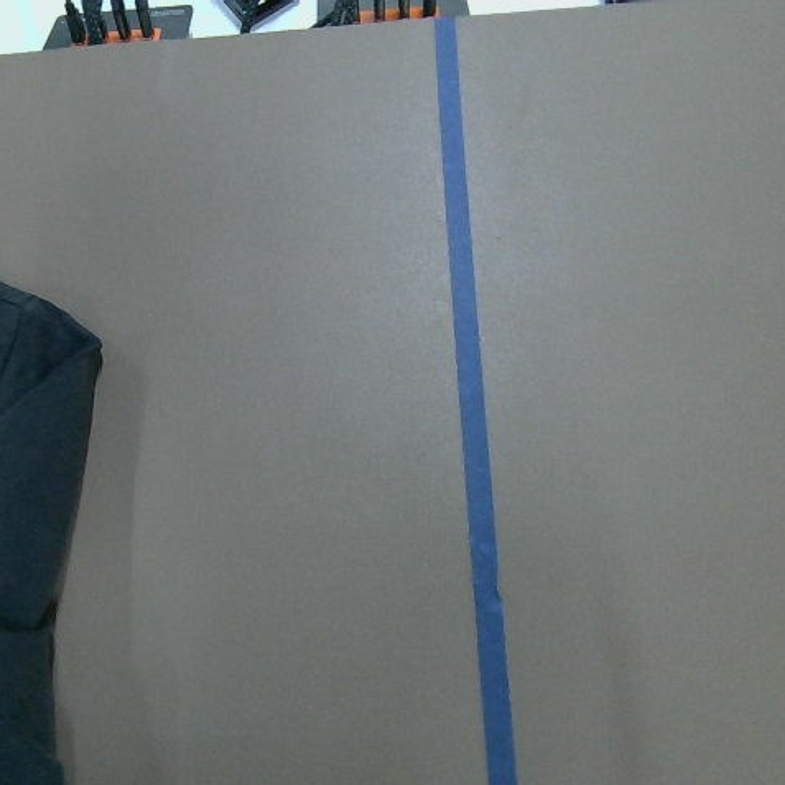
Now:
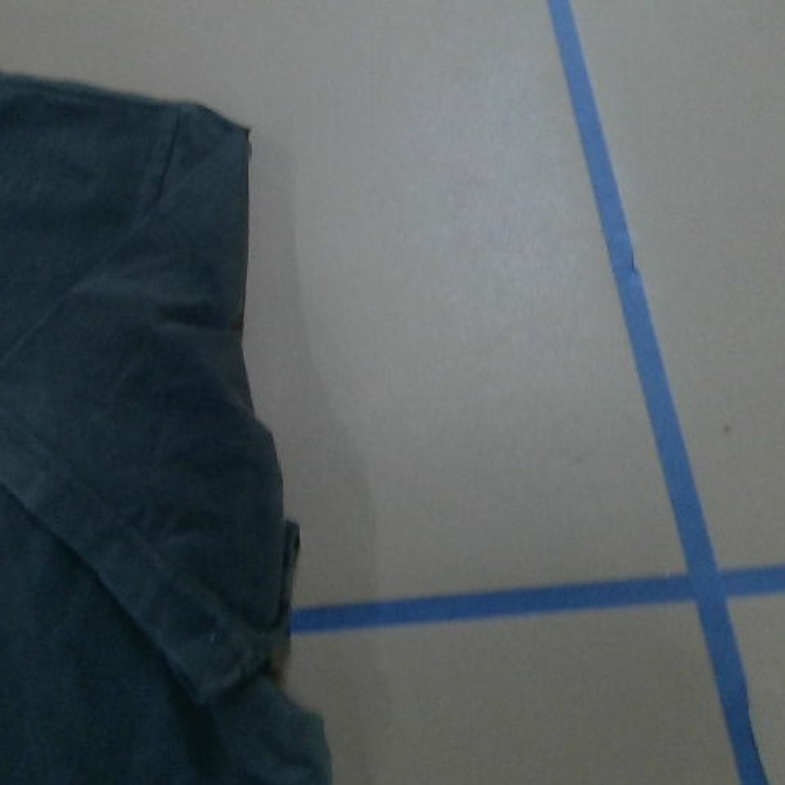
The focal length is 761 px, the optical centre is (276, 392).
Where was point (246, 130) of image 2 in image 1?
[98, 345]
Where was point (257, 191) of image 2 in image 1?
[100, 422]
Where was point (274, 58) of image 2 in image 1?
[141, 255]
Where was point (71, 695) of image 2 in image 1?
out of view
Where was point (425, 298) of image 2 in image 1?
[268, 594]
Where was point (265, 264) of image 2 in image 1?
[97, 518]
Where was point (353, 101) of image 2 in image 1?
[221, 326]
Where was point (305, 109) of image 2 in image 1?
[167, 327]
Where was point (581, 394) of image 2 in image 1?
[421, 744]
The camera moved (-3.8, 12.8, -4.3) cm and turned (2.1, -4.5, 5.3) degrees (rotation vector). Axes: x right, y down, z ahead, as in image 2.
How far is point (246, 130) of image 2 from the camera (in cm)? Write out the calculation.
Match in image 1: (98, 345)
Lens distortion: small
With the camera's turn undone = (98, 345) rotated by (-2.1, 4.5, -5.3) degrees = (158, 387)
Shift in y = 387 − 130 = 257 px
Pixels from centre = 387 − 392 = -5 px
Depth = (focal length × move down − pixels from centre × move ahead) ÷ shift = (761 × 12.8 − (-5) × (-4.3)) ÷ 257 = (9740.8 − 21.5) ÷ 257 = 9719.3 ÷ 257 = 37.8 cm
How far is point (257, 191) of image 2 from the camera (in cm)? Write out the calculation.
Match in image 1: (100, 422)
Lens distortion: small
With the camera's turn undone = (100, 422) rotated by (-2.1, 4.5, -5.3) degrees = (166, 463)
Shift in y = 463 − 191 = 272 px
Pixels from centre = 463 − 392 = 71 px
Depth = (focal length × move down − pixels from centre × move ahead) ÷ shift = (761 × 12.8 − 71 × (-4.3)) ÷ 272 = (9740.8 − (-305.3)) ÷ 272 = 10046.1 ÷ 272 = 36.9 cm
